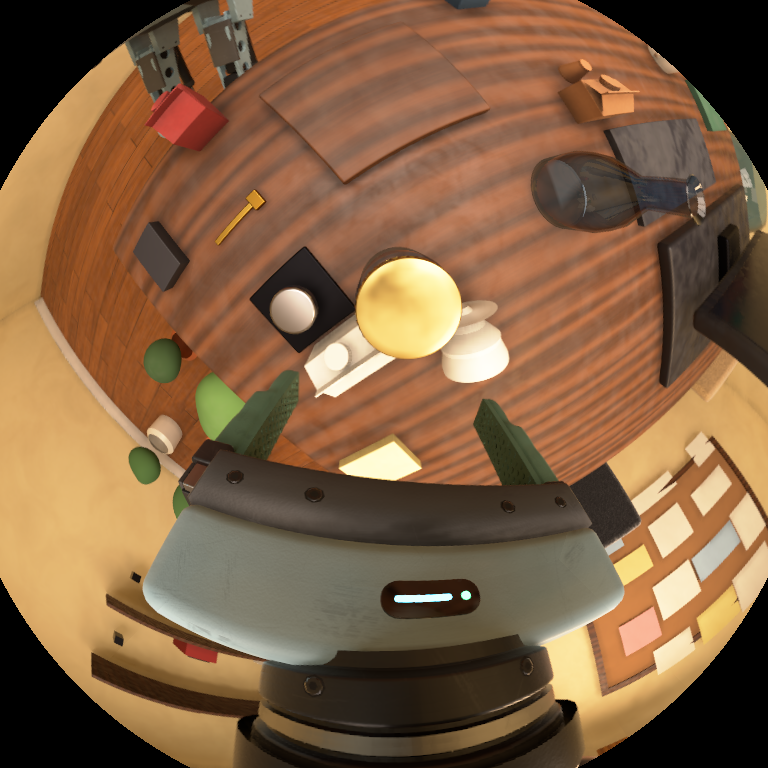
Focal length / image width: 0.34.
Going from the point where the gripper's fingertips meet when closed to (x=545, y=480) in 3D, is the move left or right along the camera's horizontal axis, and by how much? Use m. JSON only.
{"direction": "right", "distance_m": 0.062}

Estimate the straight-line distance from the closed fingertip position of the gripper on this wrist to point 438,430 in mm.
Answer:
333

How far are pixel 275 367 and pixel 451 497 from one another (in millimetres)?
375

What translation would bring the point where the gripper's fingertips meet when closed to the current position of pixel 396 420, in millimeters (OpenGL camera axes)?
(17, -54, -293)

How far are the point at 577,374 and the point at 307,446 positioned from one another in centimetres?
54.6

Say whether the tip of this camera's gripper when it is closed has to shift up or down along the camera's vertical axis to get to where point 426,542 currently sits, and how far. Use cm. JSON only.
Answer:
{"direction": "down", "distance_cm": 2.5}

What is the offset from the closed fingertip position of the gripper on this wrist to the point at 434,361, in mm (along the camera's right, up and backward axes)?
(72, 43, -232)

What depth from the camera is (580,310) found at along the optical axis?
1.097ft

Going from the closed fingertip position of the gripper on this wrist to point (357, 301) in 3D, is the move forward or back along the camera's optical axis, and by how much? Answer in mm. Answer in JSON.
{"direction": "forward", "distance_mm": 51}

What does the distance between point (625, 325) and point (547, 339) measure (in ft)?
0.70

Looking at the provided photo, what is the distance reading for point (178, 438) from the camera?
1419mm

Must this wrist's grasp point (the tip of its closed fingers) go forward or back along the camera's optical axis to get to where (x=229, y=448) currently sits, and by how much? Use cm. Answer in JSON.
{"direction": "back", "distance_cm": 7.8}

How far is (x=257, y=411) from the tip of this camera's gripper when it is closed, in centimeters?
7.8

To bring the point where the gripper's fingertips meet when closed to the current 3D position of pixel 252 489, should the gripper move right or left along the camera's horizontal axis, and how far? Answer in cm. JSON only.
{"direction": "left", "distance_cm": 3.5}

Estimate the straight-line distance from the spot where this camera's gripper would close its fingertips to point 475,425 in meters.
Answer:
0.06

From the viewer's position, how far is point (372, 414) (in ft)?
1.43

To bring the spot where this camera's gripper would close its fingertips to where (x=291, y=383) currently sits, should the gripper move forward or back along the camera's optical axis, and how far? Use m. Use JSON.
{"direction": "back", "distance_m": 0.022}

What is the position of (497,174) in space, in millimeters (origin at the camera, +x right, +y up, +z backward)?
(146, 269, -233)

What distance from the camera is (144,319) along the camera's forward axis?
3.281 feet

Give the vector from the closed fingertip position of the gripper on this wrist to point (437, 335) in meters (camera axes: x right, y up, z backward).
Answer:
(0.043, 0.052, -0.070)
